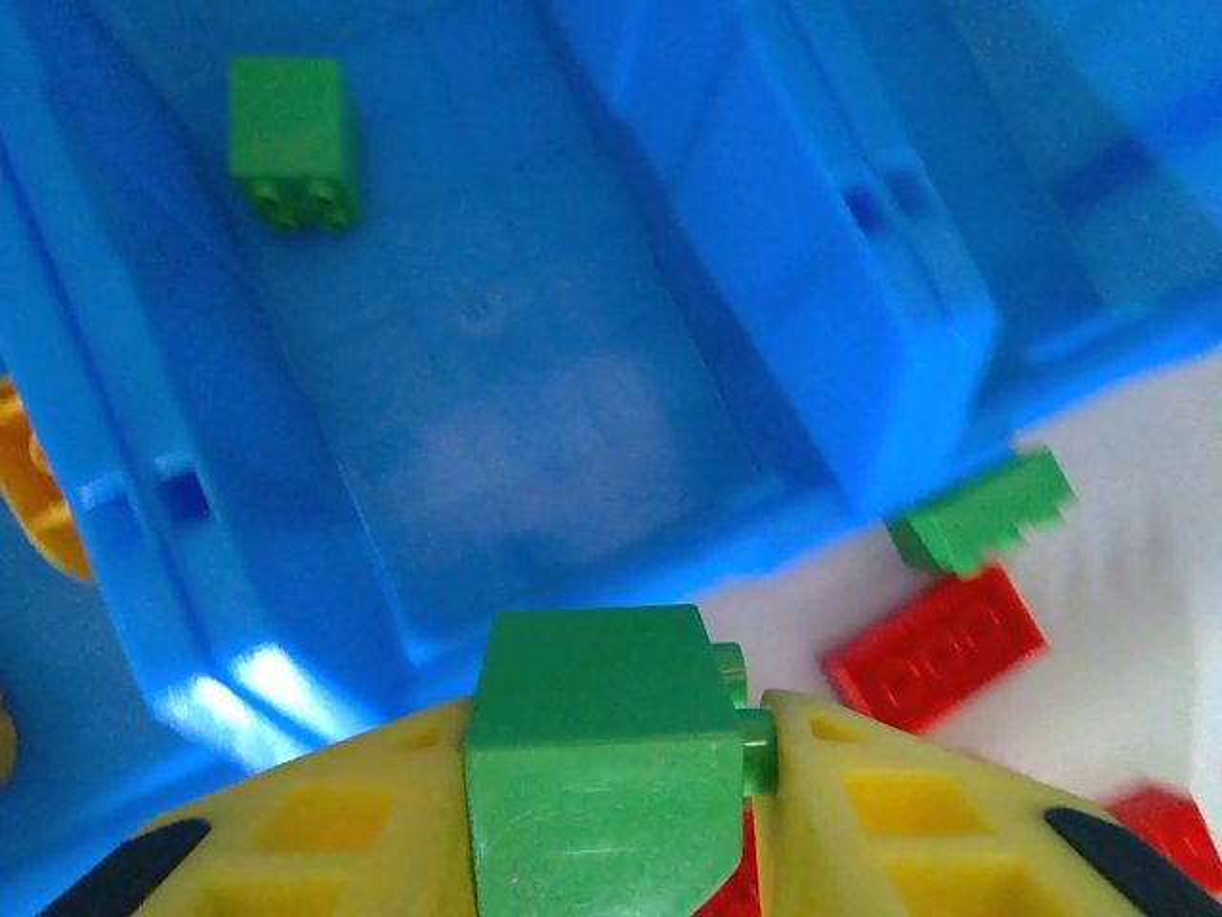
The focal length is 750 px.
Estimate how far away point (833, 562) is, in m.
0.256
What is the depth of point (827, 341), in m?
0.178
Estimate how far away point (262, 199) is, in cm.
22.9
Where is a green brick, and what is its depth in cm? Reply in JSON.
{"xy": [291, 113], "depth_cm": 22.1}
